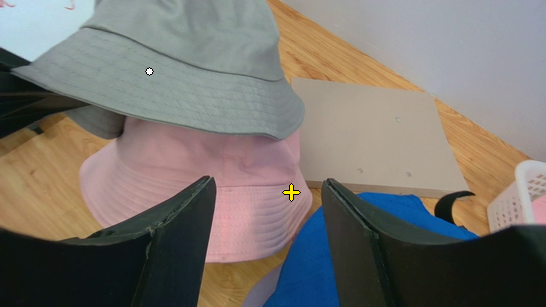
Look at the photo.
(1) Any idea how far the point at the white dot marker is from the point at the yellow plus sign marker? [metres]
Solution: 0.163
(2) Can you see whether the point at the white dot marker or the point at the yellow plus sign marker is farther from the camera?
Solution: point at the yellow plus sign marker
